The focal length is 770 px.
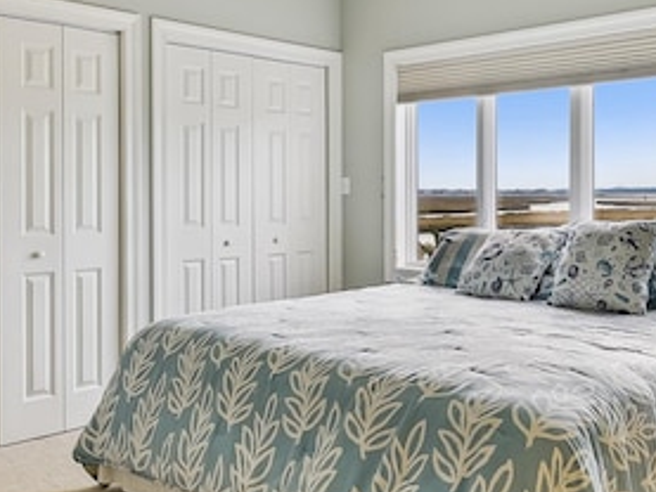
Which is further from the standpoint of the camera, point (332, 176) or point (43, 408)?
point (332, 176)

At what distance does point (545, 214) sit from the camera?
411cm

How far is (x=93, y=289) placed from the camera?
156 inches

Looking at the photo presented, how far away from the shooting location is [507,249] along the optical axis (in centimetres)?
353

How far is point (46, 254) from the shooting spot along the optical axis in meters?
3.78

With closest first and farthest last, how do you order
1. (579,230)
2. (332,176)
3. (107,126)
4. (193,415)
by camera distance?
(193,415) < (579,230) < (107,126) < (332,176)

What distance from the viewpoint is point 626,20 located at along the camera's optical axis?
3534 millimetres

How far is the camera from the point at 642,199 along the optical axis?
12.1 feet

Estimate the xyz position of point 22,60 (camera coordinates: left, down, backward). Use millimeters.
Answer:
(1401, -866, -3645)

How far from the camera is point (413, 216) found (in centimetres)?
477

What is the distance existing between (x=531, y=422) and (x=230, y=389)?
3.44ft

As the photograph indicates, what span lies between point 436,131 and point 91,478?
2.67 m

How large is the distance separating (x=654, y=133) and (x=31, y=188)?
9.76 feet

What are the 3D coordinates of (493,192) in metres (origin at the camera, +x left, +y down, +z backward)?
(-0.96, -0.31, -4.37)

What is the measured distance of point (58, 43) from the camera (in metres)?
3.75

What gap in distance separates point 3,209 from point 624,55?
299 centimetres

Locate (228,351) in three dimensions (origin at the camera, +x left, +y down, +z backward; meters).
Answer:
(0.31, 0.34, -2.57)

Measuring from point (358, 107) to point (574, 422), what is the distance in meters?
3.39

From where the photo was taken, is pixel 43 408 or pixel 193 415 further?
pixel 43 408

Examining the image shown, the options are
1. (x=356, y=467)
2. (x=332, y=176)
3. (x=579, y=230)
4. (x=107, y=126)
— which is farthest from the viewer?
(x=332, y=176)

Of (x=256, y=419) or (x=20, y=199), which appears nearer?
(x=256, y=419)

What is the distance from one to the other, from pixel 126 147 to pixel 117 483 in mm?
1710

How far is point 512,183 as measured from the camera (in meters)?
4.27
